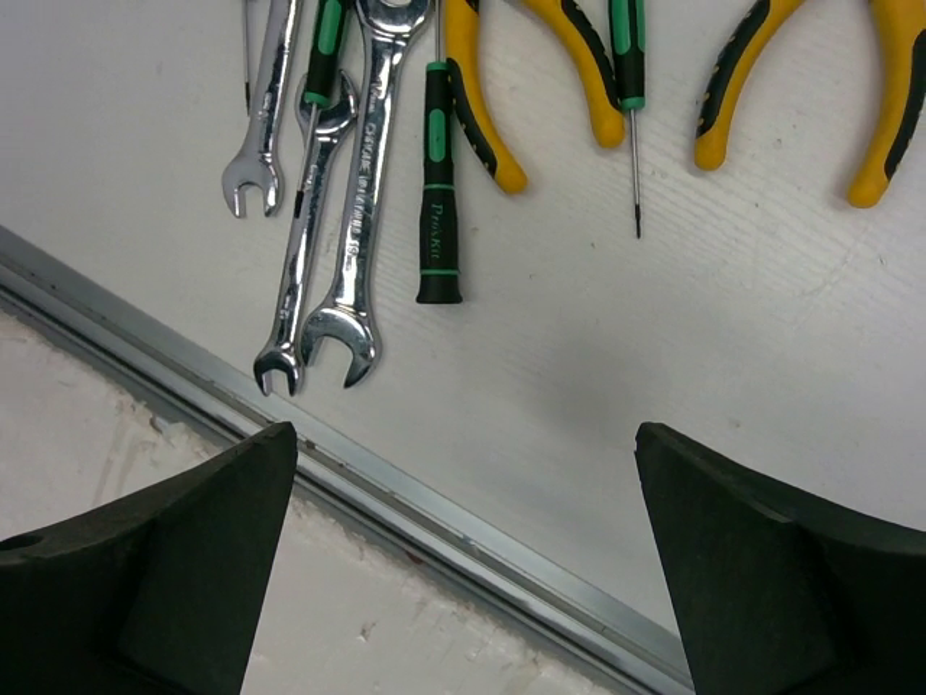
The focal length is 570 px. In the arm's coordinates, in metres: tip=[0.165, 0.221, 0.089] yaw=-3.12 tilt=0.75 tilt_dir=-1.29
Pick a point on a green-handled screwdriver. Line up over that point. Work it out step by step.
Green-handled screwdriver: pixel (439, 203)
Spot straight below the gripper: (520, 376)
Error right in the image ≈ -0.031 m
Error up in the image ≈ 0.074 m
Image right, in the arm's axes = (cos(yaw), sin(yaw)) = (cos(-3.12), sin(-3.12)) = (-1.000, -0.022)
Image up, in the arm's axes = (-sin(yaw), cos(yaw)) = (0.022, -1.000)
Move = error right × image right + error up × image up = -0.031 × (-1.000, -0.022) + 0.074 × (0.022, -1.000) = (0.033, -0.073) m
Goal = tip + move = (0.165, 0.221) + (0.033, -0.073) = (0.198, 0.148) m
Length of the move = √(0.033² + (-0.073)²) = 0.080 m
Lined up to begin with (within 0.02 m)? 0.080 ≥ 0.02, so no
